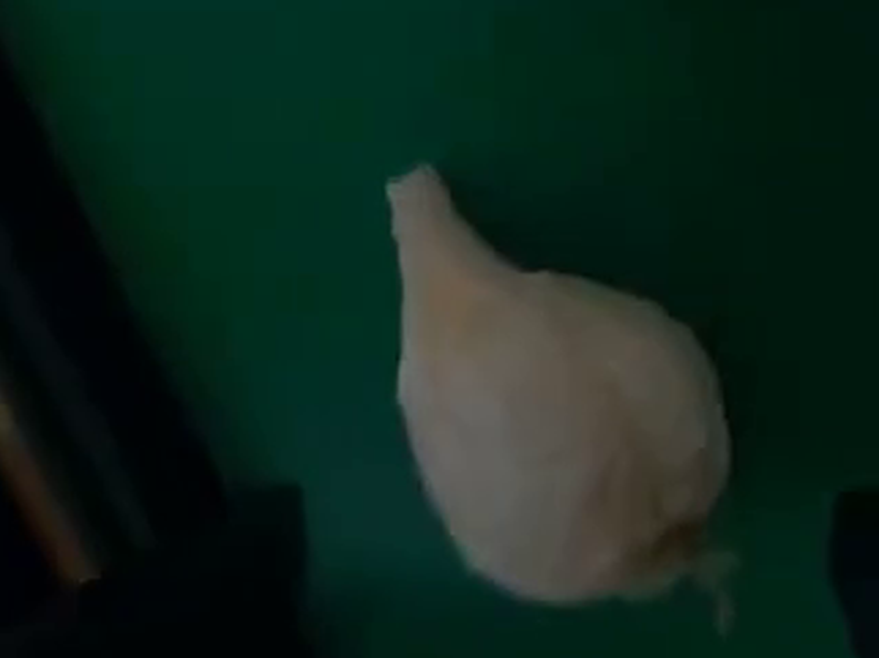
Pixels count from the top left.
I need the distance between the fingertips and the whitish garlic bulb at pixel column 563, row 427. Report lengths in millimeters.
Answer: 19 millimetres
